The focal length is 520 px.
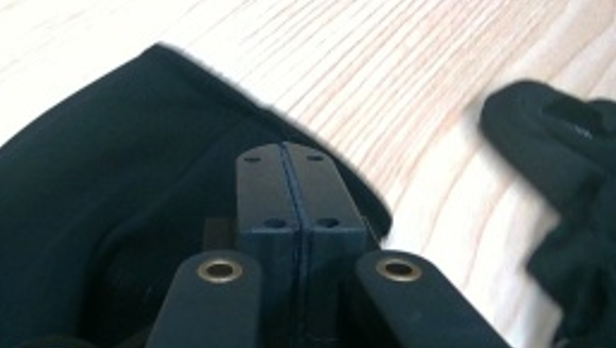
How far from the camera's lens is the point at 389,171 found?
16.3 cm

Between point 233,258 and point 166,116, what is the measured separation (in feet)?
0.259

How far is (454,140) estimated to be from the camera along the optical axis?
6.88 inches

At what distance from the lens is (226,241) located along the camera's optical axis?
0.091 m

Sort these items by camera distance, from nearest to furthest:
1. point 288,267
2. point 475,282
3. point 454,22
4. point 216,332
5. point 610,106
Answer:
1. point 216,332
2. point 288,267
3. point 475,282
4. point 610,106
5. point 454,22

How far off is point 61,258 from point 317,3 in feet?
0.406

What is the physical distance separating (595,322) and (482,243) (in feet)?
0.113

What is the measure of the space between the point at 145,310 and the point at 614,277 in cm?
12.0

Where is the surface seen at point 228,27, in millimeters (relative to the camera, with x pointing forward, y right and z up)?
(171, -26, 48)

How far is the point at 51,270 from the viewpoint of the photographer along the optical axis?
106 millimetres

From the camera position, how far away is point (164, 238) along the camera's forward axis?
11.9 cm

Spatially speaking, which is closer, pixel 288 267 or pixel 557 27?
pixel 288 267

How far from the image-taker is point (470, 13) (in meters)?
0.204

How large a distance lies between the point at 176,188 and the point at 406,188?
7.1 cm

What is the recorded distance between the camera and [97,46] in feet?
0.507

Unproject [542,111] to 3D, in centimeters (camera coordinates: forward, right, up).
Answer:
(17.2, 7.2, 1.9)

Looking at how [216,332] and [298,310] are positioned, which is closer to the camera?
[216,332]

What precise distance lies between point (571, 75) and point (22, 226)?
0.621 feet

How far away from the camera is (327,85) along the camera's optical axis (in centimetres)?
17.1

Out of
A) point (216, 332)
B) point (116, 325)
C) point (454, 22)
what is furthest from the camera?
point (454, 22)

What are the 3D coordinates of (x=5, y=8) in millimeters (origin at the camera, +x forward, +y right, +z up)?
(152, -93, 51)

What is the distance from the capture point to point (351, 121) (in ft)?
0.549
